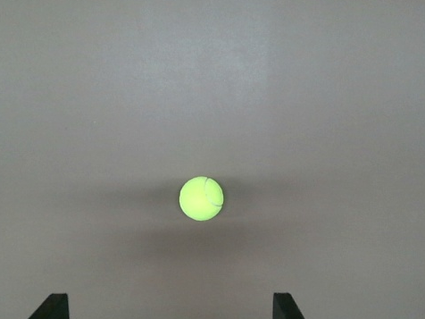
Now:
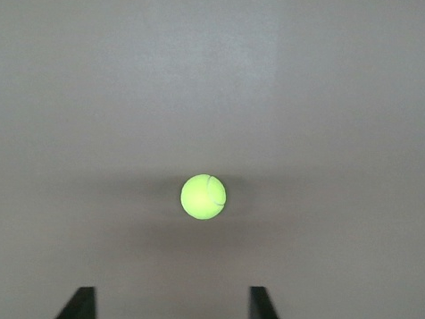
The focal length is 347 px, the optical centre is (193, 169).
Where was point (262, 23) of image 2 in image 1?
[253, 28]
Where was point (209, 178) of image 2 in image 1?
[206, 180]
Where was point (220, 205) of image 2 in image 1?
[218, 206]
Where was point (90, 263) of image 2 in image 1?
[93, 268]
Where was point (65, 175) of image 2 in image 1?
[66, 182]
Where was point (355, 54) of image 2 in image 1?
[345, 54]
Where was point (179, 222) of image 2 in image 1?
[179, 224]
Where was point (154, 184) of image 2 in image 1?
[153, 188]
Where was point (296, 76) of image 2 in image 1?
[288, 77]
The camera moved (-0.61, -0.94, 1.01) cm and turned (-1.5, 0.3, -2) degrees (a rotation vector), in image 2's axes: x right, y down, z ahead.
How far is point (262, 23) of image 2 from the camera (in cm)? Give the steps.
Same point in image 1: (253, 28)
Lens distortion: small
With the camera's turn undone = (253, 28) rotated by (1.5, -0.3, 2) degrees = (257, 20)
Shift in x = 257 - 262 = -5 px, too small to triangulate
Depth by eye ≈ 48.8 cm
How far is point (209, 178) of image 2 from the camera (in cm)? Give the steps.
Same point in image 1: (206, 180)
Lens distortion: small
With the camera's turn undone = (206, 180) rotated by (1.5, -0.3, 2) degrees = (204, 171)
Shift in y = 171 - 178 = -7 px, too small to triangulate
Depth by eye ≈ 48.6 cm
